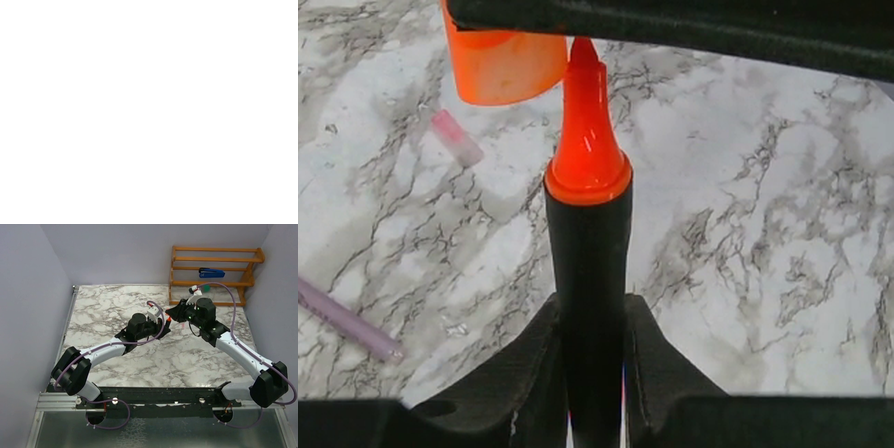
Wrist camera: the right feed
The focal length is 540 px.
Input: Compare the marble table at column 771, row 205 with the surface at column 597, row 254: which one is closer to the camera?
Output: The surface at column 597, row 254.
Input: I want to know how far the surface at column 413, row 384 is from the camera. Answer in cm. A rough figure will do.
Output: 29 cm.
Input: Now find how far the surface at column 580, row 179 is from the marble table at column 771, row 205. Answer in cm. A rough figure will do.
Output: 37 cm.
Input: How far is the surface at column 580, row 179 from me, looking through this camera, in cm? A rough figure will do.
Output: 10 cm.
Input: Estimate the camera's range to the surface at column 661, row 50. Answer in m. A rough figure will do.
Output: 0.47 m.
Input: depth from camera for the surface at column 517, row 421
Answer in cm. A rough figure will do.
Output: 7 cm.
